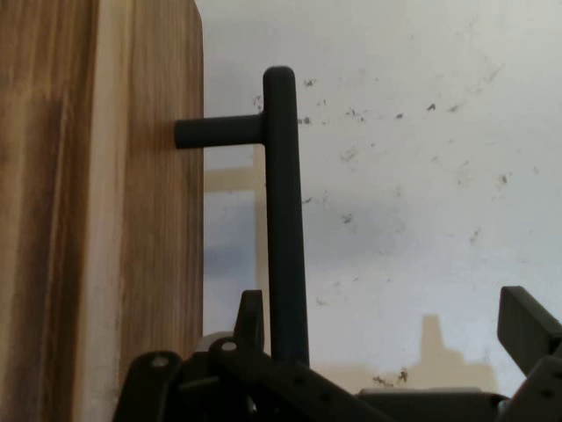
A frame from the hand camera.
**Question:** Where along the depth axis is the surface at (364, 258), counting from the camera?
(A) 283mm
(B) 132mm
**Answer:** (A) 283mm

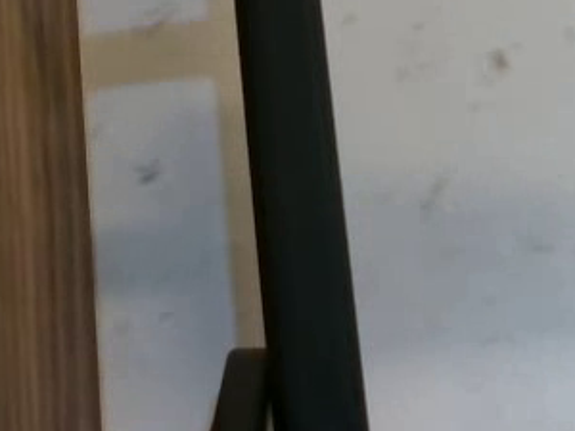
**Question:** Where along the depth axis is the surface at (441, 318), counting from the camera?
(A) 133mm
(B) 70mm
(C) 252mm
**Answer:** (C) 252mm

